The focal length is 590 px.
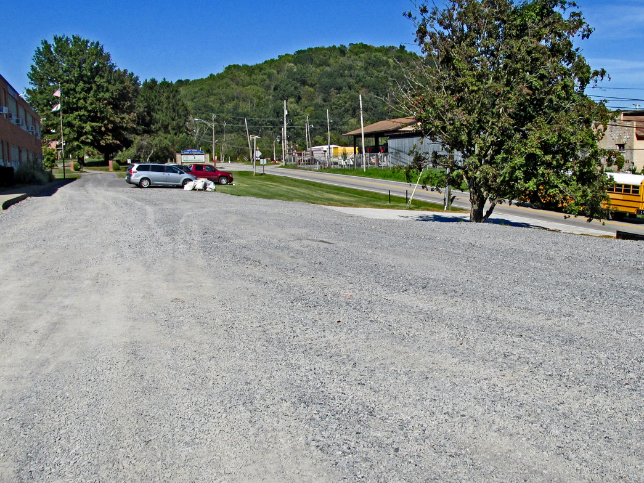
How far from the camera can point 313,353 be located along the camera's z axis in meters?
5.81

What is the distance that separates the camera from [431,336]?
632 centimetres

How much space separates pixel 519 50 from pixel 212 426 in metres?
19.1

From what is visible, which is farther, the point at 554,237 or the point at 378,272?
the point at 554,237

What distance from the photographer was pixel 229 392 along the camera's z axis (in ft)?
16.1

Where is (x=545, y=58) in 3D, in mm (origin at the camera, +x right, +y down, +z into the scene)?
(7590, -6214, 20013)

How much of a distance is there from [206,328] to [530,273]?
5.79 meters

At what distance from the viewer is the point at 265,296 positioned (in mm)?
8248

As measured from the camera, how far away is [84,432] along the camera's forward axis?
425 centimetres

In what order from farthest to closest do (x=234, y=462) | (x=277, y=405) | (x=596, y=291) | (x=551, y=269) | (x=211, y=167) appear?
(x=211, y=167) > (x=551, y=269) > (x=596, y=291) > (x=277, y=405) > (x=234, y=462)

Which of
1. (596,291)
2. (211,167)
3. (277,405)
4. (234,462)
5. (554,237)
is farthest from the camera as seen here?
(211,167)

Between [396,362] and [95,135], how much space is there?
76447mm

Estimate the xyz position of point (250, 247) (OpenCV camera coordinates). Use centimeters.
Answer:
(-149, 12, 1231)

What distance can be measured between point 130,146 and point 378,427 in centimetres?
8139

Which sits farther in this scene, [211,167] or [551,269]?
[211,167]

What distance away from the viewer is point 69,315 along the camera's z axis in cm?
739

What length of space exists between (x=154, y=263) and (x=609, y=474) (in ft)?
28.2

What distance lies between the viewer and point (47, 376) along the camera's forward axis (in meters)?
5.31

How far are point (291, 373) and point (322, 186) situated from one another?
4735 centimetres

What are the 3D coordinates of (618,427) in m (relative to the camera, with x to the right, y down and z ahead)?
(2.15, 1.35, 4.25)

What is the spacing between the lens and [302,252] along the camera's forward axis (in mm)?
11837

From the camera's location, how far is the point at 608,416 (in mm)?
4421

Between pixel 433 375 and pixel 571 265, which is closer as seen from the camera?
pixel 433 375
